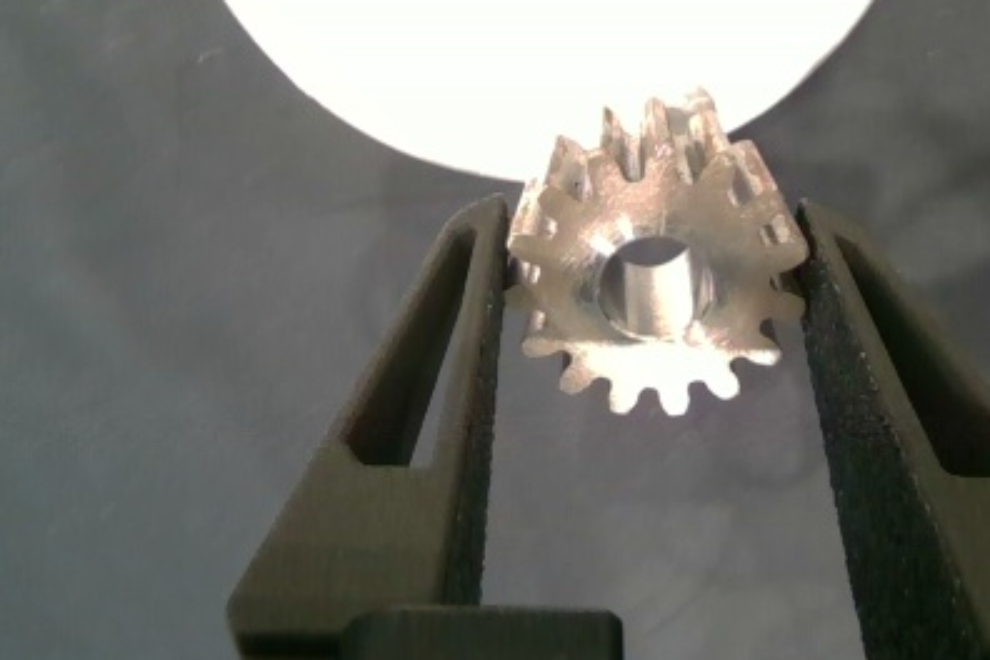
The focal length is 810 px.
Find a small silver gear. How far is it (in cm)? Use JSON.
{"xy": [633, 311], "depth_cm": 11.8}
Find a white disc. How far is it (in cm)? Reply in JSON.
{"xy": [466, 41], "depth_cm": 16.1}
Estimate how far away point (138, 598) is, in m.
0.220
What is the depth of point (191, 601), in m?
0.221
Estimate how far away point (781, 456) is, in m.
0.213
